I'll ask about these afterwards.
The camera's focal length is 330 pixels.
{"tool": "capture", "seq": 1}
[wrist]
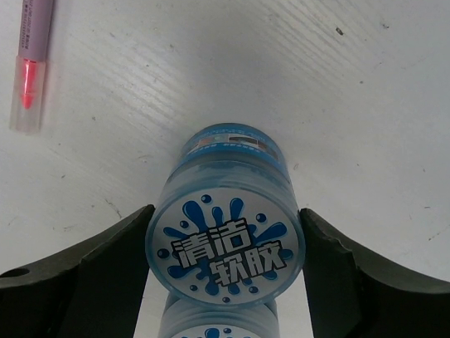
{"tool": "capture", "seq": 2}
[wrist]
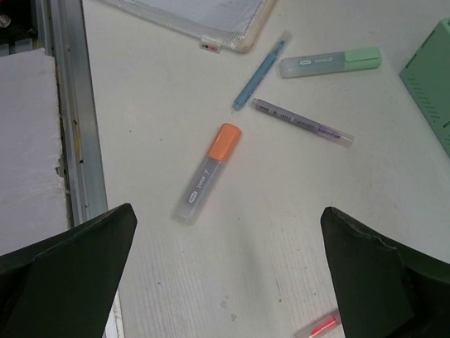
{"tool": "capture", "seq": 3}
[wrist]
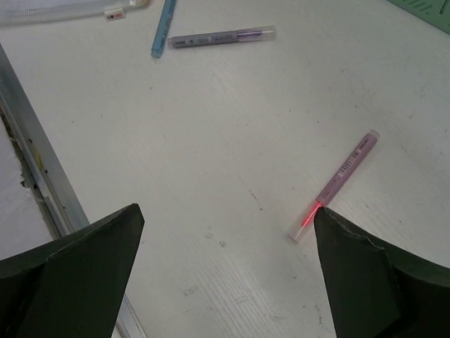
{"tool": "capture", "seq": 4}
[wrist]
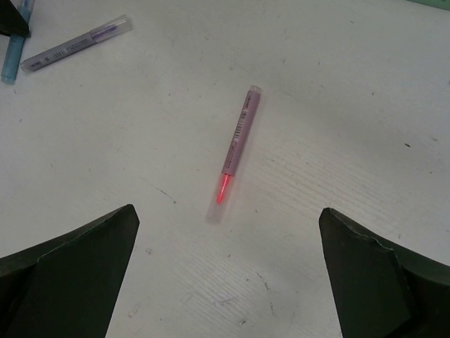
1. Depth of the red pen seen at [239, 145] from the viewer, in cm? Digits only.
27.7
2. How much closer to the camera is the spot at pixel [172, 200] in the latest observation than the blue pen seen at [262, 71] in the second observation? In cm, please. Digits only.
9.0
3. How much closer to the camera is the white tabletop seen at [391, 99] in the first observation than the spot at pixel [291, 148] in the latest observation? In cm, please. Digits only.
10.9
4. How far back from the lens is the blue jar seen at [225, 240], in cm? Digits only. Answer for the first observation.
12.5
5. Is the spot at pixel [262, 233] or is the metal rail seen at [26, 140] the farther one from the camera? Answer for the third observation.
metal rail seen at [26, 140]
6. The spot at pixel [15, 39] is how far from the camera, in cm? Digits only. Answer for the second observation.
42.7
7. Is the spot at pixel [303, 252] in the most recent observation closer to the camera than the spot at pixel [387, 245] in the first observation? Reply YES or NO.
NO
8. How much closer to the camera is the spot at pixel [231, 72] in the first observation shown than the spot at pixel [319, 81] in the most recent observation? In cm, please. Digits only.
11.5
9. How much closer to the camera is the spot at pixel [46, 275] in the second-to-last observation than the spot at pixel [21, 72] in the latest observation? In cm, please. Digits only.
26.6
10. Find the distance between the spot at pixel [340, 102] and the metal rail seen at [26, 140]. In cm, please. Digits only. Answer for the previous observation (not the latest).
36.7
